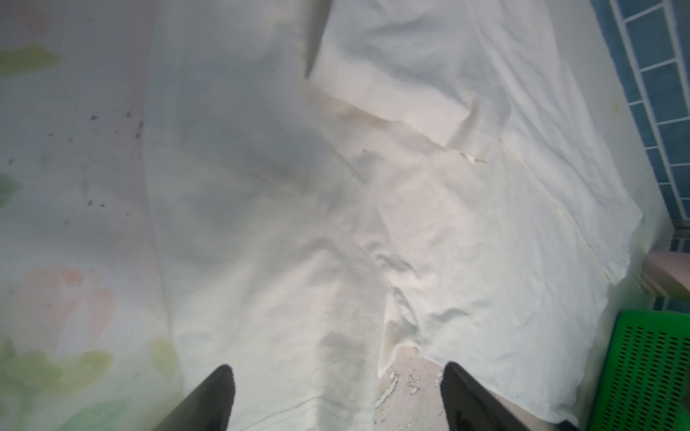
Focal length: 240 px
Query: Tell me: the cloth seen at (298, 223) or the point at (507, 244), which is nearer the camera? Answer in a sentence.
Result: The closer one is the cloth seen at (298, 223).
Query: Tell me if the point at (590, 46) is beyond 20 centimetres from the camera. Reply YES or NO.
Result: YES
Query: Estimate depth: the point at (383, 395). (in cm) Answer in a sentence.
Result: It's 21.2 centimetres away.
Query: distance from camera to the point at (135, 82) (cm)? Tell me briefly.
Result: Looks like 12.3 centimetres.
Query: In terms of depth, which comes first from the camera: the point at (329, 330) or the point at (545, 103)? Answer in a sentence.
Result: I'd say the point at (329, 330).
Query: what is distance of the point at (522, 407) to the camera
(in cm) Tell me briefly.
Result: About 32.1 centimetres.
